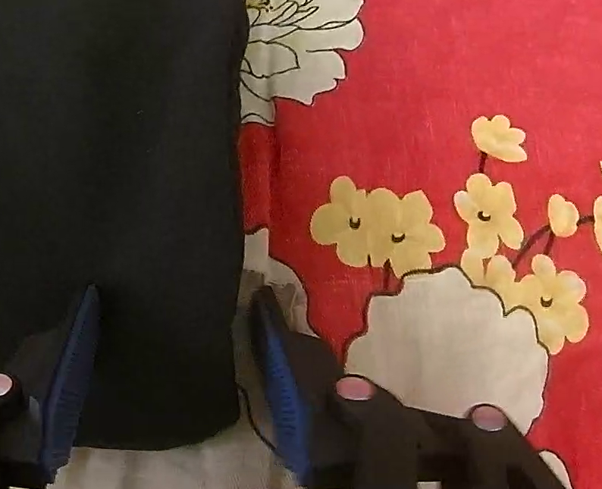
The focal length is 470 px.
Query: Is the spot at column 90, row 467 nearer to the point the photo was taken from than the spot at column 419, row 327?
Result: Yes.
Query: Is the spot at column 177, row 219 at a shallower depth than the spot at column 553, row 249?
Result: Yes.
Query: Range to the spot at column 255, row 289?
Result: Approximately 12.5 centimeters.
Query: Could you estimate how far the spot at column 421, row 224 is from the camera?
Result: Approximately 14.1 centimeters.
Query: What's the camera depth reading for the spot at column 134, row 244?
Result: Approximately 11.0 centimeters.
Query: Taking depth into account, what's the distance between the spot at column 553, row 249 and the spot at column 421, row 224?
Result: Approximately 5.1 centimeters.
